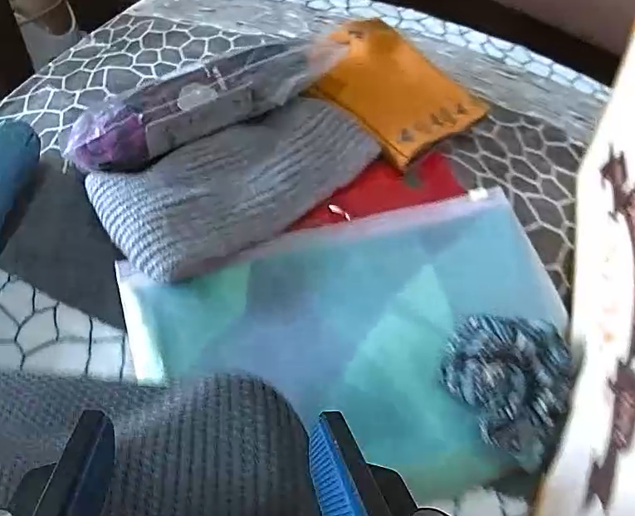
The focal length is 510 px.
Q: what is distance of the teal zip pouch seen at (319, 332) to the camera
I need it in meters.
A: I'd estimate 0.267 m.
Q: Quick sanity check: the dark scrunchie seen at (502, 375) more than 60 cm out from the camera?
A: nope
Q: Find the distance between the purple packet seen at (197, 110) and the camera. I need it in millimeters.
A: That's 295 mm.
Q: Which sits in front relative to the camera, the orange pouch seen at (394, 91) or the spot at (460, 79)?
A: The orange pouch seen at (394, 91), I think.
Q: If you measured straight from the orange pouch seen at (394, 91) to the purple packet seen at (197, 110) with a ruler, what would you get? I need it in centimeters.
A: The distance is about 14.9 cm.
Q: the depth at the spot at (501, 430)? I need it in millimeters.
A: That's 230 mm.
